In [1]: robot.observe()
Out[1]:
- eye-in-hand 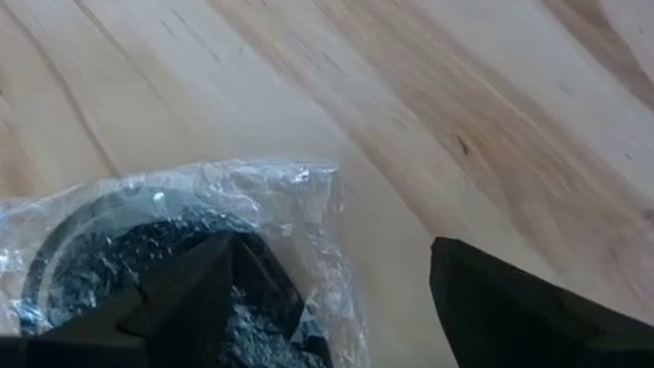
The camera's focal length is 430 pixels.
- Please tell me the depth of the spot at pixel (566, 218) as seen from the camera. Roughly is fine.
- I'd say 12 centimeters.
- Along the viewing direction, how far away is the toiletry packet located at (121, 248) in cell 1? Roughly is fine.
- Around 11 centimeters.
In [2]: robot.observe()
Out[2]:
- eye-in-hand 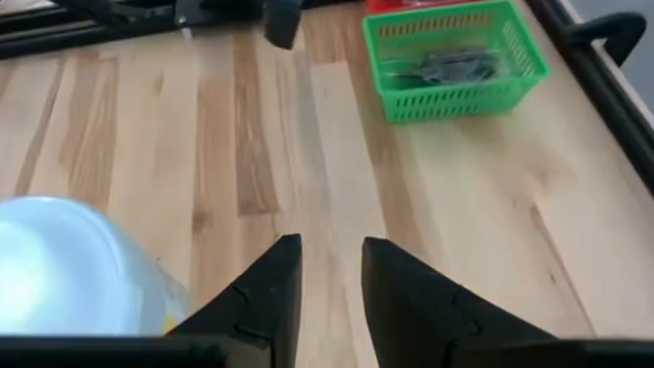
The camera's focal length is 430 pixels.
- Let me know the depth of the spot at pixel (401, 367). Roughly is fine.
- Depth: 8 centimeters.
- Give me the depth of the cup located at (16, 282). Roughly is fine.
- Estimated at 14 centimeters.
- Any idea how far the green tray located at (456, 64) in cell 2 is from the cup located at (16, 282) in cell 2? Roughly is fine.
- They're about 38 centimeters apart.
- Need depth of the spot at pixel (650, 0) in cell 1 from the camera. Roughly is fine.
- That's 12 centimeters.
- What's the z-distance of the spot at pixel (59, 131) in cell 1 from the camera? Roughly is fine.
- I'd estimate 12 centimeters.
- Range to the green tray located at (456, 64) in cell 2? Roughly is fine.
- About 40 centimeters.
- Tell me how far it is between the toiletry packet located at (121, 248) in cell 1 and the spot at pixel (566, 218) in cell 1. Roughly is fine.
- It's about 12 centimeters.
